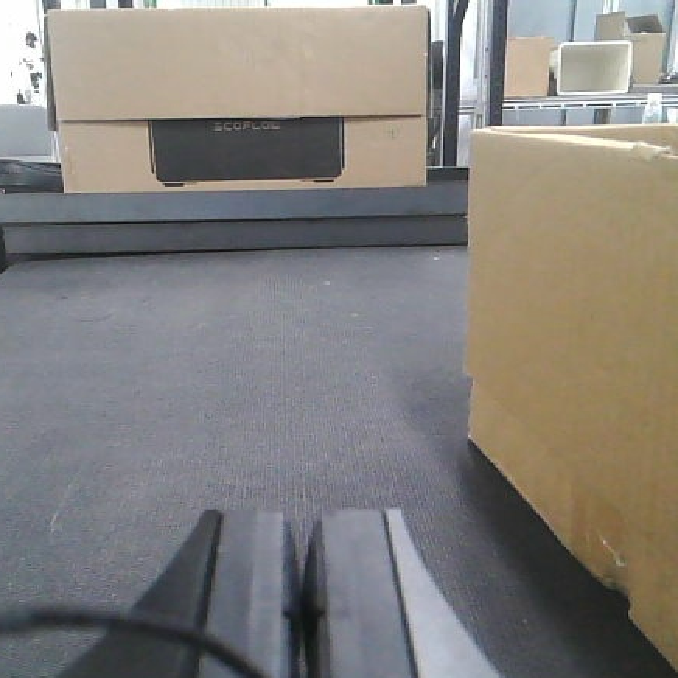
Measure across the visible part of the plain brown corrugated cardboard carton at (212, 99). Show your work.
Actual size ≈ 48.6 cm
Edge pixels: (55, 101), (425, 97)
Apparent size = sqrt((425 - 55)^2 + (101 - 97)^2) = 370 px
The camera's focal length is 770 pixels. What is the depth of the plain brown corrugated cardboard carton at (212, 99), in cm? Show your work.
Depth = focal length * actual size / apparent size = 770 * 48.6 / 370 = 101.1 cm
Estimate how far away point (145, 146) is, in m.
1.030
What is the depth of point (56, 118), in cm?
100.5
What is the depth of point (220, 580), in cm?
8.7
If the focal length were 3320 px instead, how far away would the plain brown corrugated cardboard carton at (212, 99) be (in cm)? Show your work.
Depth = focal length * actual size / apparent size = 3320 * 48.6 / 370 = 436.1 cm
